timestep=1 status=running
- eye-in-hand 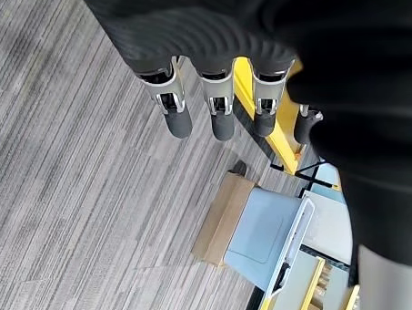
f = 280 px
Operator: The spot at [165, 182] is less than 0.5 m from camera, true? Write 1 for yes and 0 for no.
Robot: 0
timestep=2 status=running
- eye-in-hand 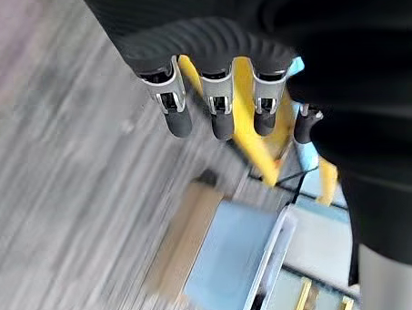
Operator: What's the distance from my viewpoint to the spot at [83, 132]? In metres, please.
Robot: Roughly 0.588 m.
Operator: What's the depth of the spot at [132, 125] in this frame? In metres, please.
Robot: About 0.675 m.
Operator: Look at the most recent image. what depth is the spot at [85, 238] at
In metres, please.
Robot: 0.642 m or so.
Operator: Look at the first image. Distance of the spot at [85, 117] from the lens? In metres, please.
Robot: Estimated at 0.611 m.
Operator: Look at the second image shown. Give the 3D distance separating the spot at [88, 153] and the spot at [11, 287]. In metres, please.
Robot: Estimated: 0.281 m.
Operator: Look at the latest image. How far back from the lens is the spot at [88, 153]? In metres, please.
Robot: I'd say 0.606 m.
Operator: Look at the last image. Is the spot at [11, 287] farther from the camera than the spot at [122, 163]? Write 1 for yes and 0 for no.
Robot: 0
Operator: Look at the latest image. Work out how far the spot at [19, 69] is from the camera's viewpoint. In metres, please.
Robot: Roughly 0.479 m.
